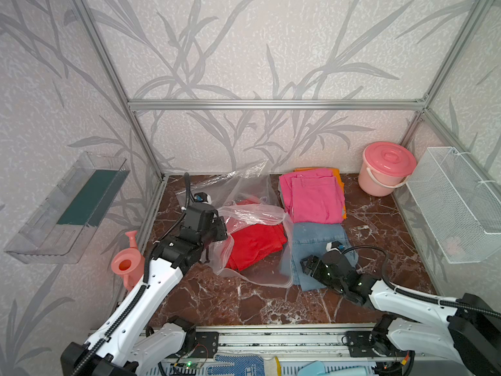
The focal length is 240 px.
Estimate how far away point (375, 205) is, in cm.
111.4
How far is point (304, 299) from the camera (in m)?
0.844
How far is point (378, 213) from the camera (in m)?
1.082
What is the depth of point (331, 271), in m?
0.678
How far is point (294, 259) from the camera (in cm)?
88.7
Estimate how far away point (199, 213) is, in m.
0.549
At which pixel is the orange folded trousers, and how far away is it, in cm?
(338, 179), 115.2 cm
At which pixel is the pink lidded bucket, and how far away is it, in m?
(376, 178), 1.023 m
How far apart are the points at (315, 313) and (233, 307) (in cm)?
28.2
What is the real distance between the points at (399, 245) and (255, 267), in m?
0.594
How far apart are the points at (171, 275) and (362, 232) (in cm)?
81.0
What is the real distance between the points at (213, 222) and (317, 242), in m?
0.437
